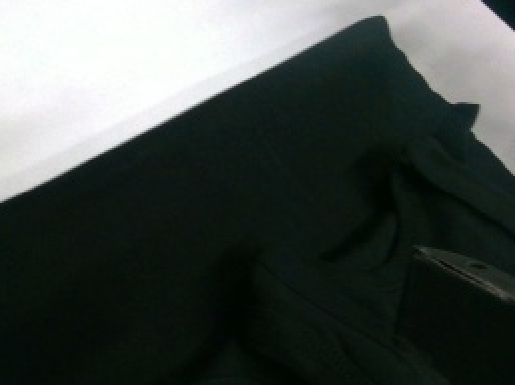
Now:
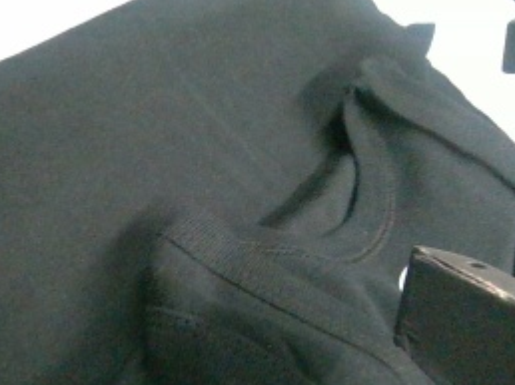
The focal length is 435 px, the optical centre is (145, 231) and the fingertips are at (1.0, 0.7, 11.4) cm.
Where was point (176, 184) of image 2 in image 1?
[262, 225]
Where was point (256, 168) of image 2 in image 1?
[319, 216]
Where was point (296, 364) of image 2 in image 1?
[342, 349]
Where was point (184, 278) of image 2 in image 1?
[270, 288]
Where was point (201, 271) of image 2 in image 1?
[281, 285]
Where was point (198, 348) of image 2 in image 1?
[279, 333]
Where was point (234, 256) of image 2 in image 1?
[303, 278]
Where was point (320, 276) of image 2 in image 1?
[363, 298]
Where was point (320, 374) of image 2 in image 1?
[357, 357]
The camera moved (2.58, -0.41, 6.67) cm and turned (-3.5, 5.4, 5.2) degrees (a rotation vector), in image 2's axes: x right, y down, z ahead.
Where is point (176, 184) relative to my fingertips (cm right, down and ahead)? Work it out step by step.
In image 1: (262, 225)
Lens distortion: small
With the camera's turn undone = (262, 225) rotated by (3.5, -5.4, -5.2) degrees = (217, 190)
Parallax in x = 217 − 176 = 41 px
Pixels from centre = 217 − 145 = 72 px
Depth = (focal length × move right − pixels from centre × move ahead) / parallax = (435 × 2.58 − 72 × 6.67) / 41 = (1122.3 − 480.24) / 41 = 642.06 / 41 = 15.7 cm
Right of the camera = (x − centre x) × depth / focal length = (176 − 145) × 15.7 / 435 = 1.1 cm
Down from the camera = (y − centre y) × depth / focal length = (184 − 231) × 15.7 / 435 = -1.7 cm
Offset = (right, down, depth) − fingertips = (1.1, -1.7, 15.7) − (1.0, 0.7, 11.4) = (0.1, -2.4, 4.3) cm
Between the fingers? no
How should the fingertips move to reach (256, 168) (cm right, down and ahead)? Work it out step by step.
In image 1: (319, 216)
Lens distortion: small
With the camera's turn undone = (319, 216) rotated by (3.5, -5.4, -5.2) degrees = (271, 177)
Parallax in x = 271 − 256 = 15 px
Pixels from centre = 271 − 145 = 126 px
Depth = (focal length × move right − pixels from centre × move ahead) / parallax = (435 × 2.58 − 126 × 6.67) / 15 = (1122.3 − 840.42) / 15 = 281.88 / 15 = 18.8 cm
Right of the camera = (x − centre x) × depth / focal length = (256 − 145) × 18.8 / 435 = 4.8 cm
Down from the camera = (y − centre y) × depth / focal length = (168 − 231) × 18.8 / 435 = -2.7 cm
Offset = (right, down, depth) − fingertips = (4.8, -2.7, 18.8) − (1.0, 0.7, 11.4) = (3.8, -3.4, 7.4) cm
Between the fingers? no
